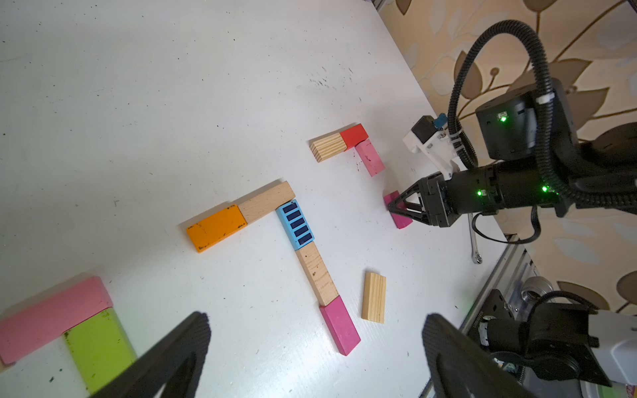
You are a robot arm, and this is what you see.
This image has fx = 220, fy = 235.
Looking at the image, is the plain wood block at (264, 203) situated on the gripper's left or right?

From what I can see, left.

How far to the side of the end effector does the orange block at (226, 221) lie?

Approximately 104 mm to the left.

How far ahead, along the approach direction, is the red block at (355, 134) from the gripper fingers?

Approx. 340 mm.

How far forward, along the gripper's axis, is the orange block at (226, 221) from the tips of the jaws?

Something like 153 mm.

Which way should I jog the tool to line it up with the red block at (355, 134), left or right?

From what I can see, right.

Along the approach axis, how far is the plain wood block at (264, 203) ahead of the jaws?

I'd say 186 mm.

